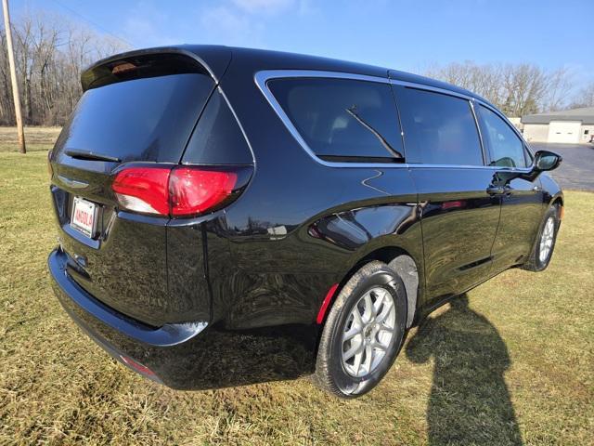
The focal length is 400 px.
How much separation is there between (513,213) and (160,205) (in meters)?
3.06

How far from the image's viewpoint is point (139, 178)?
5.07ft

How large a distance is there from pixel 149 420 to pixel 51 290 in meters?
2.01

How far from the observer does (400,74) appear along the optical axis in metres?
2.57

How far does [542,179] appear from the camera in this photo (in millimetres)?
4008

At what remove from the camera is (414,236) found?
2.33 metres

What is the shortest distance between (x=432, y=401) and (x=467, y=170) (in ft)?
5.22

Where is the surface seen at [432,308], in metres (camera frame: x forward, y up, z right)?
(2.73, -0.59, 0.93)

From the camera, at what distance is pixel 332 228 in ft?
6.02

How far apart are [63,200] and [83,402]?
108cm

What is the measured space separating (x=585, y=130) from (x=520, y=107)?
1810 cm

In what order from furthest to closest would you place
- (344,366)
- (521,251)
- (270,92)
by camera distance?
(521,251), (344,366), (270,92)

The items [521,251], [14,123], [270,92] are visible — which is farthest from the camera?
[14,123]

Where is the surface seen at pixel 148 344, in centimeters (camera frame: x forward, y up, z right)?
(159, -48, -60)

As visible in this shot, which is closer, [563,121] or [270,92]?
[270,92]

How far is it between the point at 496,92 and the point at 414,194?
84.9 metres

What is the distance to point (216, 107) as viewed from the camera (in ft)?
5.17

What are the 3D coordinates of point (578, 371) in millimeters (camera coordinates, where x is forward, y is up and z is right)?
(2504, -935, 1778)

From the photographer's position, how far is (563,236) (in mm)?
5969

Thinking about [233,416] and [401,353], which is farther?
[401,353]

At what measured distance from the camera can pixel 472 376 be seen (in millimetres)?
2408

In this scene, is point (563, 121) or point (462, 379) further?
point (563, 121)

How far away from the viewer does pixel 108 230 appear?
5.67 ft
